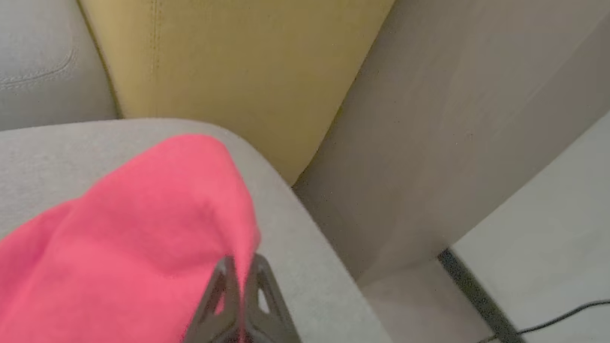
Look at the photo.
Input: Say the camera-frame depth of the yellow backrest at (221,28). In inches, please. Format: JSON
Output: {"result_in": 15.1}
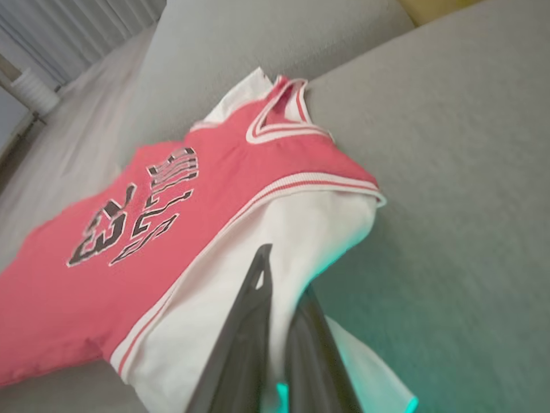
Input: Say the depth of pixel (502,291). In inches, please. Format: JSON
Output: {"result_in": 4.8}
